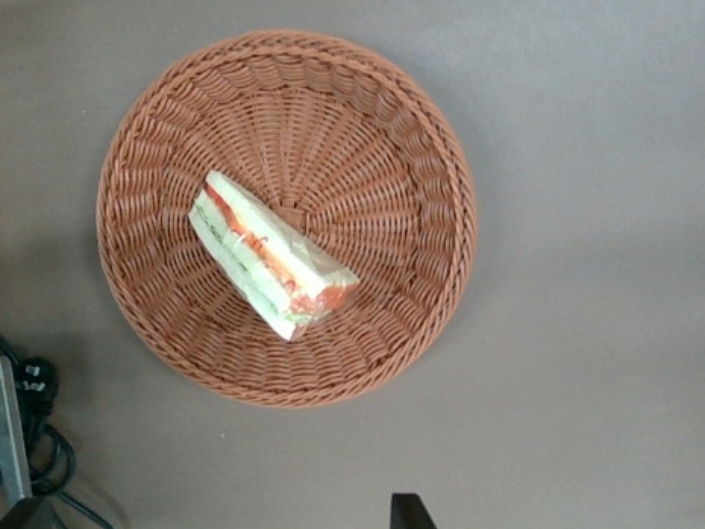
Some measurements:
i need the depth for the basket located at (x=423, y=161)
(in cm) It's 47.0 centimeters away.
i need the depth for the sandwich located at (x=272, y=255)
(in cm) It's 41.3 centimeters away.
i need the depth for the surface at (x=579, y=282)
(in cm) It's 52.5 centimeters away.
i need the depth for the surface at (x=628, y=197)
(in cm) It's 50.9 centimeters away.
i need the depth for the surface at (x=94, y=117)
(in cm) It's 48.0 centimeters away.
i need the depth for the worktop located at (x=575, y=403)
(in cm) It's 55.3 centimeters away.
